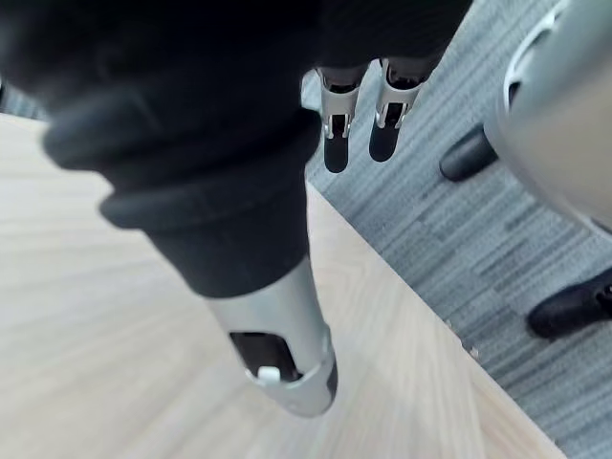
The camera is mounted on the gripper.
please estimate depth for point (565, 389)
In inches, please.
=> 19.5 inches
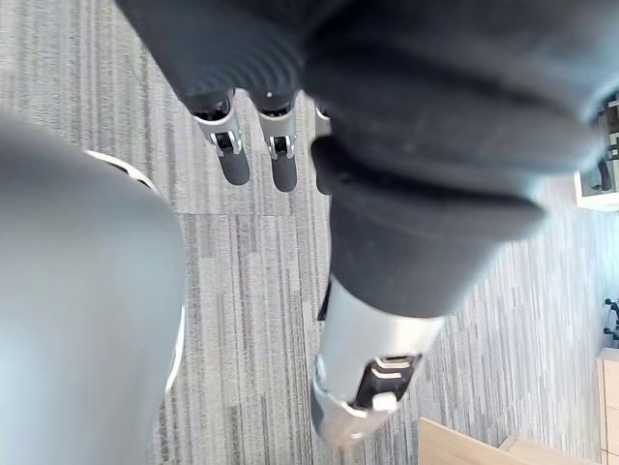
please estimate depth for point (117, 153)
In inches, please.
=> 19.9 inches
